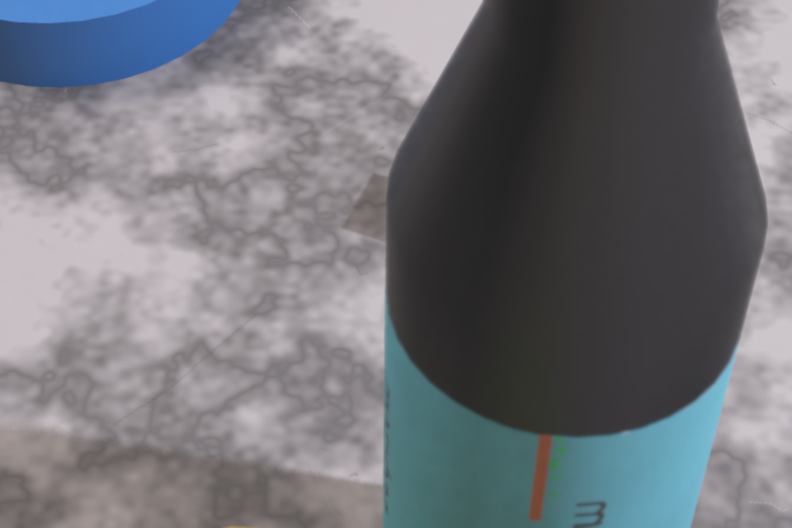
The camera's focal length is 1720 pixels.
closest to lens, the spot at pixel (x=100, y=3) or the spot at pixel (x=629, y=441): The spot at pixel (x=629, y=441).
depth reading for the spot at pixel (x=411, y=136): 26.6 cm.
the spot at pixel (x=629, y=441) ↔ the spot at pixel (x=582, y=495) distance: 1.5 cm.
the spot at pixel (x=582, y=495) range from camera: 28.2 cm.
